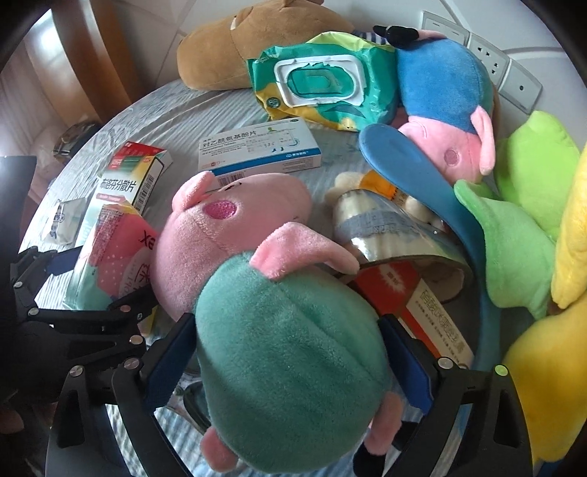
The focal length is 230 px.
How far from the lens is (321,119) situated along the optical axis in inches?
8.94

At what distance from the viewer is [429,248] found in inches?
3.91

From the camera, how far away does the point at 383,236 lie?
0.108 m

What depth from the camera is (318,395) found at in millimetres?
68

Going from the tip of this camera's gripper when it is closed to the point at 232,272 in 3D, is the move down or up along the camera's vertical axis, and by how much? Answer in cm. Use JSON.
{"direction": "up", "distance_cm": 2.7}

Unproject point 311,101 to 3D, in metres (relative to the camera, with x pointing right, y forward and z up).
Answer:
(0.025, 0.211, 0.165)

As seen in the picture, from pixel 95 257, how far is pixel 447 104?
27.7cm

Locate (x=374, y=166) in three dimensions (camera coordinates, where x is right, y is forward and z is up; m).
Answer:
(0.059, 0.142, 0.059)

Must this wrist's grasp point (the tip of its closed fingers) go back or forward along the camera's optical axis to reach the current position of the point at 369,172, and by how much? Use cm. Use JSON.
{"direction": "forward", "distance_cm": 2.6}

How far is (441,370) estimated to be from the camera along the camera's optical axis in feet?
0.196

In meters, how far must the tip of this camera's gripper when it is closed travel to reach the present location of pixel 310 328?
0.051

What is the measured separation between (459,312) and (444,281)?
0.098ft

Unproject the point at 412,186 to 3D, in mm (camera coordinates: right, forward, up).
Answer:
(87, 138, 45)

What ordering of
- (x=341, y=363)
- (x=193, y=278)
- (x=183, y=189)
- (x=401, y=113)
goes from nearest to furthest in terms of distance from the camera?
(x=341, y=363) → (x=193, y=278) → (x=183, y=189) → (x=401, y=113)

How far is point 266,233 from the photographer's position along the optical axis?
116mm

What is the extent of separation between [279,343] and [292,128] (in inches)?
8.52

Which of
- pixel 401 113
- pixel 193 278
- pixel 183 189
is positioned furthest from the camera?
pixel 401 113

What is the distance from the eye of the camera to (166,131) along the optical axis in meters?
0.264

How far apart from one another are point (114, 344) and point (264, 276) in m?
0.089

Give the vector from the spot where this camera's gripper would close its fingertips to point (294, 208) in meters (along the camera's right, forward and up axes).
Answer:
(0.002, 0.008, 0.062)

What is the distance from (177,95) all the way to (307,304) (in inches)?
17.72

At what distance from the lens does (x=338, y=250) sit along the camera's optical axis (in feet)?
0.316

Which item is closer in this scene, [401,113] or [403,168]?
[403,168]

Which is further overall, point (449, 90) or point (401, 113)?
point (401, 113)

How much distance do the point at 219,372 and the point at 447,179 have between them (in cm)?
20.2

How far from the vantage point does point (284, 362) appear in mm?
73

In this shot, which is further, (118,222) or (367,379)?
(118,222)
